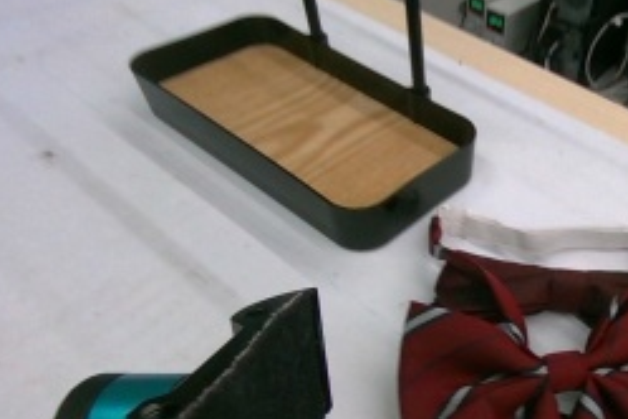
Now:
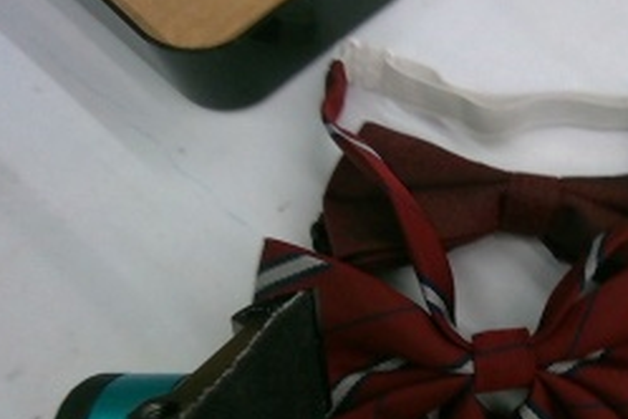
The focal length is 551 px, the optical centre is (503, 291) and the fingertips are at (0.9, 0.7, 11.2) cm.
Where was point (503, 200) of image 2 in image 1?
[550, 283]
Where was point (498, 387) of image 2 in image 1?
[563, 386]
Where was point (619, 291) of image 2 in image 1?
out of view
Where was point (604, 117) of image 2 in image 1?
[608, 240]
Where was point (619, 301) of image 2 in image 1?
out of view
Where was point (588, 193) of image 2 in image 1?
[605, 278]
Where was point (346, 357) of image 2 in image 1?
[462, 376]
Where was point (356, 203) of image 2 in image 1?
[456, 289]
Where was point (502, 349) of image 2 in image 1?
[564, 359]
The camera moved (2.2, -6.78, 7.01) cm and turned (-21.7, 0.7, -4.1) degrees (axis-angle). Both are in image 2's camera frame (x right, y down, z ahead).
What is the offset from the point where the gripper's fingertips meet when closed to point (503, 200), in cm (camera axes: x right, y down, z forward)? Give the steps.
Match in image 1: (550, 283)
Lens distortion: small
Corrected for the turn = (550, 283) rotated by (21.7, -0.7, 4.1) degrees = (555, 66)
Shift in y = 66 - 200 = -134 px
Pixels from centre = 66 - 291 = -225 px
Depth = (focal length × move down - pixels from centre × move ahead) / shift = (551 × (-6.78) - (-225) × 7.01) / (-134) = (-3735.78 - (-1577.25)) / (-134) = -2158.53 / (-134) = 16.1 cm
Right of the camera = (x - centre x) × depth / focal length = (503 - 503) × 16.1 / 551 = 0.0 cm
Down from the camera = (y - centre y) × depth / focal length = (200 - 291) × 16.1 / 551 = -2.7 cm
Offset = (right, down, depth) - fingertips = (0.0, -2.7, 16.1) - (0.9, 0.7, 11.2) = (-0.9, -3.4, 4.9) cm
If I closed now, would that point be between the fingertips? no
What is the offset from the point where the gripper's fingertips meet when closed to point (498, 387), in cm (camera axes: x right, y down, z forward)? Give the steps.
Match in image 1: (563, 386)
Lens distortion: small
Corrected for the turn = (563, 386) rotated by (21.7, -0.7, 4.1) degrees = (557, 179)
Shift in y = 179 - 387 = -208 px
Pixels from centre = 179 - 291 = -112 px
Depth = (focal length × move down - pixels from centre × move ahead) / shift = (551 × (-6.78) - (-112) × 7.01) / (-208) = (-3735.78 - (-785.12)) / (-208) = -2950.66 / (-208) = 14.2 cm
Right of the camera = (x - centre x) × depth / focal length = (498 - 503) × 14.2 / 551 = -0.1 cm
Down from the camera = (y - centre y) × depth / focal length = (387 - 291) × 14.2 / 551 = 2.5 cm
Offset = (right, down, depth) - fingertips = (-0.1, 2.5, 14.2) - (0.9, 0.7, 11.2) = (-1.0, 1.8, 3.0) cm
If I closed now, would that point be between the fingertips? no
